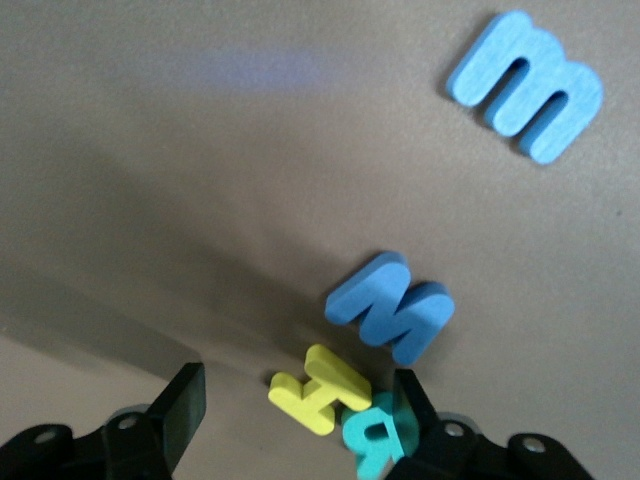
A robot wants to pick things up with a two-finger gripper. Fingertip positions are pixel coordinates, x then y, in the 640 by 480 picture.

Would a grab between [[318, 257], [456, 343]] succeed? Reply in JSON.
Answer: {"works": true}

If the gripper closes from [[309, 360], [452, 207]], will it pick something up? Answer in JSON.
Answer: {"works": false, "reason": "blocked"}

